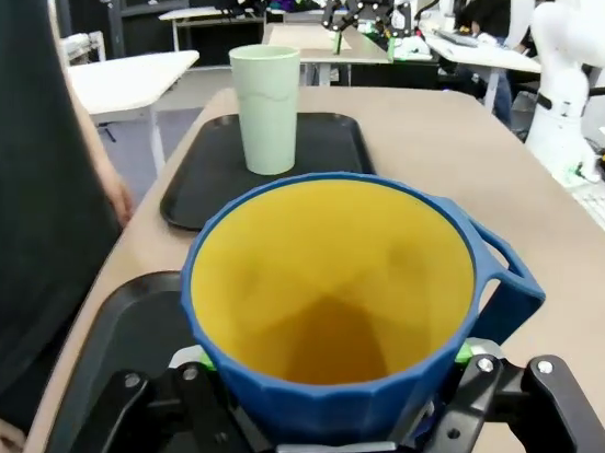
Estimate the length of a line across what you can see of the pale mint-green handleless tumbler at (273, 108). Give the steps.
Real span ≈ 7.3 cm
Edges: (239, 113), (297, 105)
Span in the image = √((297 − 239)² + (113 − 105)²) = 59 px
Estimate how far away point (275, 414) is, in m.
0.082
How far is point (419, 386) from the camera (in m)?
0.080
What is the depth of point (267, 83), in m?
0.450
